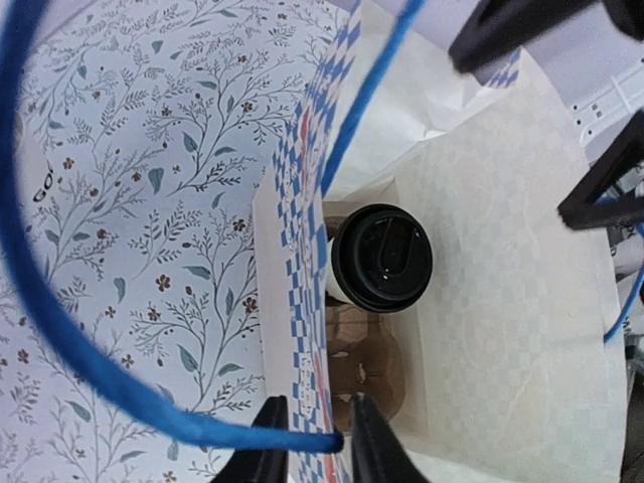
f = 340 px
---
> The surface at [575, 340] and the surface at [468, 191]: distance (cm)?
14.3 centimeters
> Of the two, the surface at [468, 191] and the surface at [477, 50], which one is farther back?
the surface at [468, 191]
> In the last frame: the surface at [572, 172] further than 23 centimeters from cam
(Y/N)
N
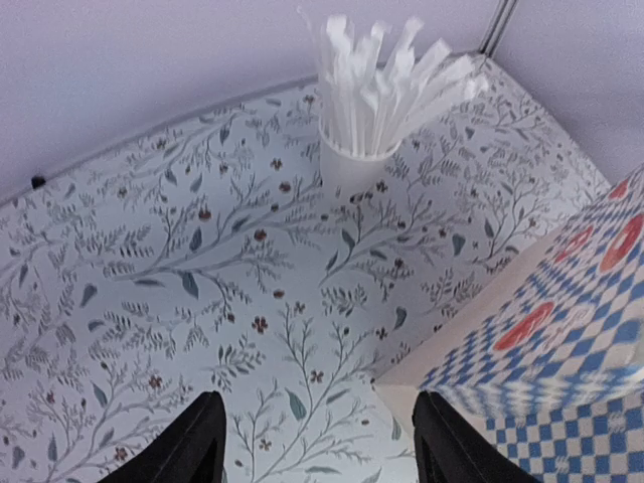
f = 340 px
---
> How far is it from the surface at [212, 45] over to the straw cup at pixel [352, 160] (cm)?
28.2 centimeters
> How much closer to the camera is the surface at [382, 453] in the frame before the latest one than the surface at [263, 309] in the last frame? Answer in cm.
29.3 centimeters
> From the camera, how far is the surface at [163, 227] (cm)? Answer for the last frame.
38.9 centimeters
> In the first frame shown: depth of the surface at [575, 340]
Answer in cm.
15.7 centimeters
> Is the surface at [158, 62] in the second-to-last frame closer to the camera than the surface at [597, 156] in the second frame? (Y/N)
Y
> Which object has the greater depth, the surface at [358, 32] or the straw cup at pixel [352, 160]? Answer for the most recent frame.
the surface at [358, 32]
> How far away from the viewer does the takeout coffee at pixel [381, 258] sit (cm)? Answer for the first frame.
26.0 centimeters
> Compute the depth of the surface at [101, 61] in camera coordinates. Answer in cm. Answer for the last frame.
34.0 centimeters
